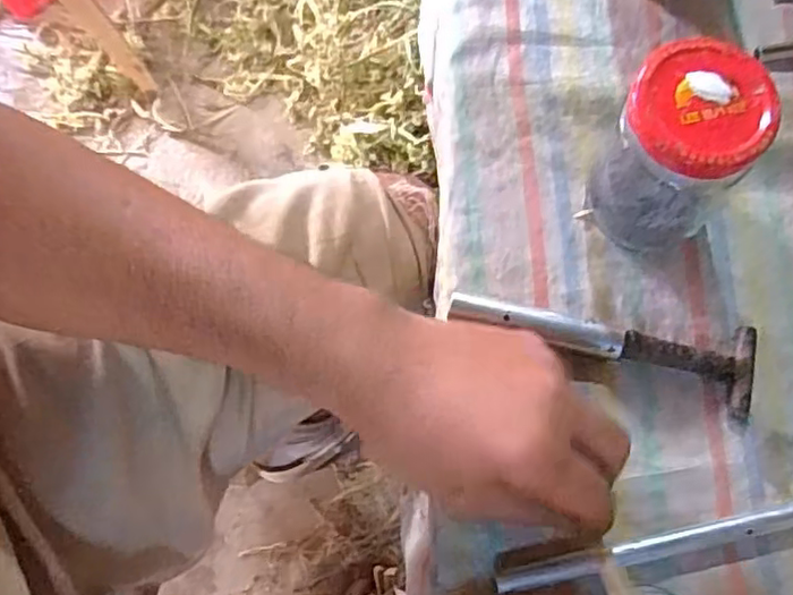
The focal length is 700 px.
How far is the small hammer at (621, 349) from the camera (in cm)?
35.7
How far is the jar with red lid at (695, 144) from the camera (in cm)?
34.2
